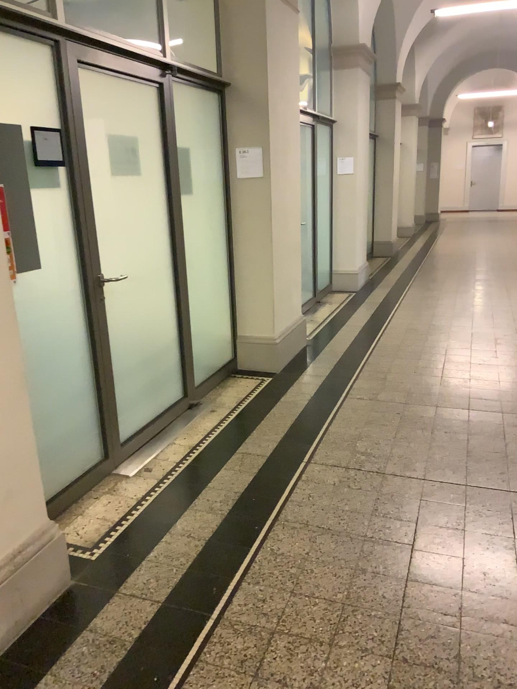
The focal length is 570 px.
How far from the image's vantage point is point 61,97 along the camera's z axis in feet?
8.47

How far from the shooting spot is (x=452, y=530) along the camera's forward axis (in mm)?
2488

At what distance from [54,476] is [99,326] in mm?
772

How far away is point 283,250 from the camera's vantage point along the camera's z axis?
457 cm

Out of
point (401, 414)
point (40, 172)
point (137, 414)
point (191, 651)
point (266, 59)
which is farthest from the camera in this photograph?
point (266, 59)

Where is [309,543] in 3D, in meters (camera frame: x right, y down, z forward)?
(0.22, 0.88, 2.44)

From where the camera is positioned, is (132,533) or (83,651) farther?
(132,533)

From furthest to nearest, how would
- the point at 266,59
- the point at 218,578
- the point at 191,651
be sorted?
1. the point at 266,59
2. the point at 218,578
3. the point at 191,651

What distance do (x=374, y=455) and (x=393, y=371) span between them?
1.43 metres

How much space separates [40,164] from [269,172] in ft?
6.90

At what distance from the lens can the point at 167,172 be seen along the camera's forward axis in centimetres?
354

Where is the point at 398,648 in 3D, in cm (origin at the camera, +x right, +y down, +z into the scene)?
(46, 103, 189)

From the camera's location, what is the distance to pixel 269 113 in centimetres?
418

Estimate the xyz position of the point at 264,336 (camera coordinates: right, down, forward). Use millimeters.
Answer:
(53, -4, 4621)

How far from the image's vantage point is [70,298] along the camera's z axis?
2.76 m

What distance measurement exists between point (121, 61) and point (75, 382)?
167cm

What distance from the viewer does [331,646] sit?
75.2 inches

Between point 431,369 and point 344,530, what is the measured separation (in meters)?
2.33

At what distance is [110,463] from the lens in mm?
3152

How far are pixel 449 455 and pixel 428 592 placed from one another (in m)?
1.16

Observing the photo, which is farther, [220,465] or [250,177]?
[250,177]

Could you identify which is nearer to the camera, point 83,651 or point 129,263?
point 83,651

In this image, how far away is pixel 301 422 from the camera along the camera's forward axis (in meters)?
3.66
